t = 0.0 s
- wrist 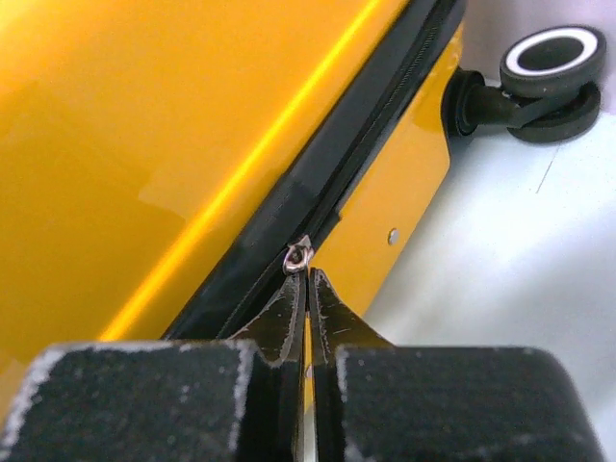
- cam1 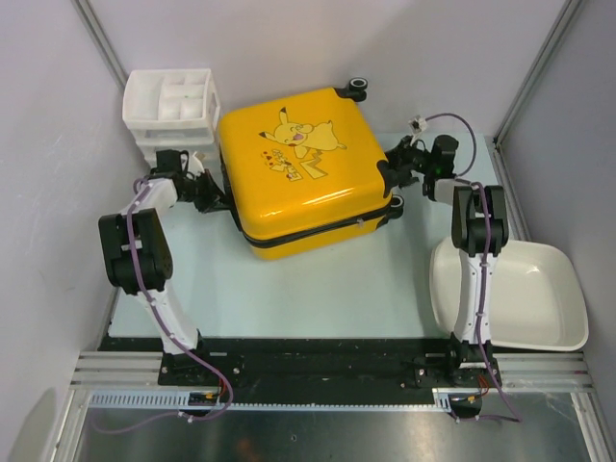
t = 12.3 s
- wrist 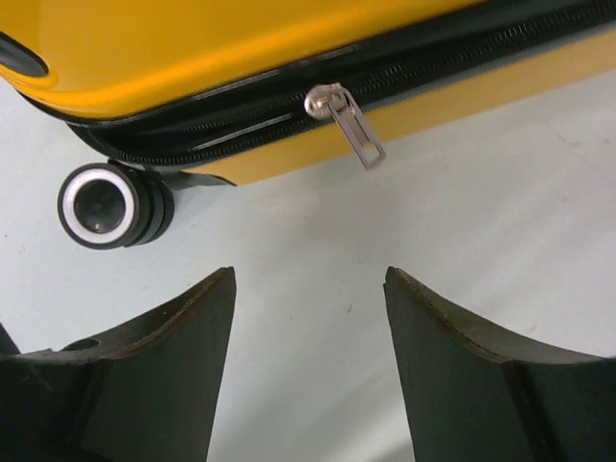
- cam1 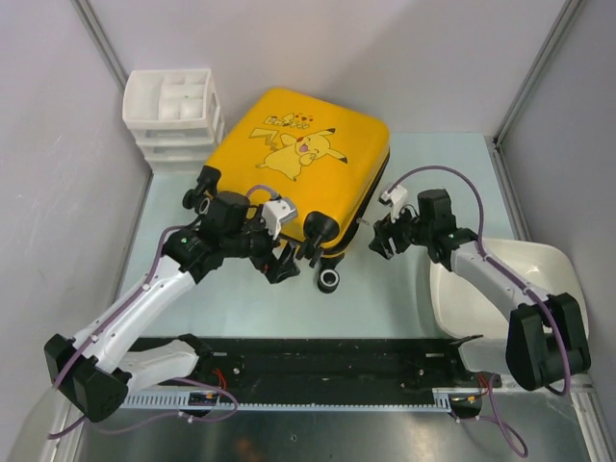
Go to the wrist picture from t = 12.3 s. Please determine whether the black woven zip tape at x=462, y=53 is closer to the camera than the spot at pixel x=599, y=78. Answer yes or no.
Yes
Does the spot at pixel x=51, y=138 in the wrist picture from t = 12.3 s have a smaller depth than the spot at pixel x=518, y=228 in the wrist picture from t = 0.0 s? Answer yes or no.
No
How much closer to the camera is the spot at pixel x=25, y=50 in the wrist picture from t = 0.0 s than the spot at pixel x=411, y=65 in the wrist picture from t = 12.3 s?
5.4 cm
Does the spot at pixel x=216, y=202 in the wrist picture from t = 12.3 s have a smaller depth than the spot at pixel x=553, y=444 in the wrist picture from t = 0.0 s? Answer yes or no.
No
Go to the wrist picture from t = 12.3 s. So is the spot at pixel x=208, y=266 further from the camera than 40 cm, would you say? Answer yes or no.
No
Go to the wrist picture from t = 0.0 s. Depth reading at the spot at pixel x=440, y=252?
23.8 cm
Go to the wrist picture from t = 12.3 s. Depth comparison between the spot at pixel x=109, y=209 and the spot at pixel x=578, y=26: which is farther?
The spot at pixel x=109, y=209
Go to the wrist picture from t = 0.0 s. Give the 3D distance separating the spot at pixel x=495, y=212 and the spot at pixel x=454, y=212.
2.5 cm
